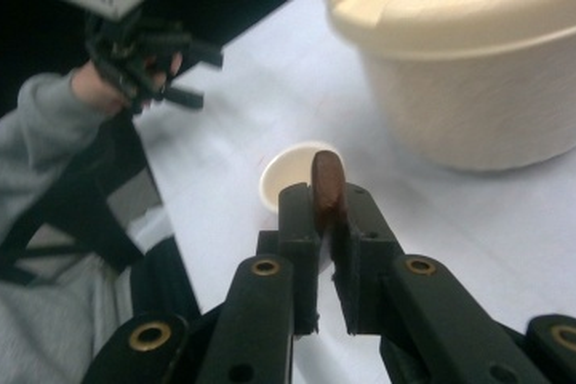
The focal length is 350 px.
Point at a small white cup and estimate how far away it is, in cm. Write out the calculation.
Location: (287, 172)
Edge pixels: (261, 200), (320, 141)
Span in pixels = sqrt((320 - 261)**2 + (200 - 141)**2) = 83 px
Actual span ~ 6.2 cm
Depth = focal length * actual span / span in pixels = 350 * 6.2 / 83 = 26.1 cm
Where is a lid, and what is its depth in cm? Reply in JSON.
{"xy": [420, 29], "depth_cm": 16.8}
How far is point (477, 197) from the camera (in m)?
0.26
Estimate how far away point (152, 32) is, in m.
0.39
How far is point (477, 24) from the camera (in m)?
0.15
